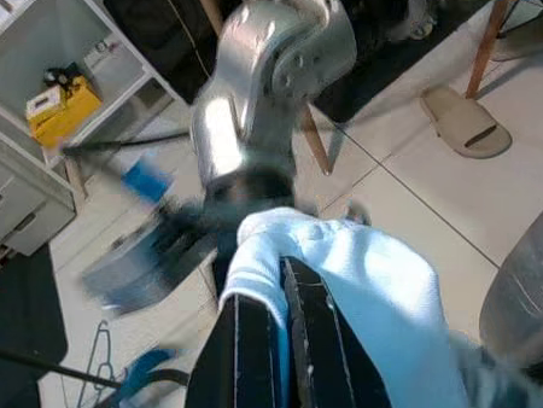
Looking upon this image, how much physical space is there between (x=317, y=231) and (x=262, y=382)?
2.76 inches

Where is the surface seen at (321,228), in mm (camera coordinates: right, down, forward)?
(14, 7, 138)

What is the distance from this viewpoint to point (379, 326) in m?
0.122

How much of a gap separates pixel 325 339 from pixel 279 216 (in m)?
0.067

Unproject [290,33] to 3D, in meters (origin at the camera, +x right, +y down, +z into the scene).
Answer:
(0.010, -0.099, 0.286)

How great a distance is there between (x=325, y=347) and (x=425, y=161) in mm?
1122

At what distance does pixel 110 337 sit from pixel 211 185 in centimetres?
113.3

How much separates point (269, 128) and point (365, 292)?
20.3cm

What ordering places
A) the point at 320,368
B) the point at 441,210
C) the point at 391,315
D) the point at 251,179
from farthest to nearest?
the point at 441,210, the point at 251,179, the point at 391,315, the point at 320,368

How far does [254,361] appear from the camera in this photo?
0.238ft

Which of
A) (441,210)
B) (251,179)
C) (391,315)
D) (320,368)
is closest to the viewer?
(320,368)

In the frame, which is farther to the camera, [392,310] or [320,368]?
[392,310]

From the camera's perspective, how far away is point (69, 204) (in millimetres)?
1645

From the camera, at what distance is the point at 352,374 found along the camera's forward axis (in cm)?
7.3

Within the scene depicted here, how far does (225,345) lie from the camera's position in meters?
0.076

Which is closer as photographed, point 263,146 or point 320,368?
point 320,368

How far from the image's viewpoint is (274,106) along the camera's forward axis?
0.309 m

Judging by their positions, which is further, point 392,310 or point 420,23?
point 420,23

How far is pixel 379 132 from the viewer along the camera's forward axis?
1250mm

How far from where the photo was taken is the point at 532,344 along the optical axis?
502 millimetres

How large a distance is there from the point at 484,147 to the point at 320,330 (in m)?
1.084

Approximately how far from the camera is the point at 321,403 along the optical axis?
67 mm

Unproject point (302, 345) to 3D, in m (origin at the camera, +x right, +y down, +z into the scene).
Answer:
(0.005, 0.022, 0.077)
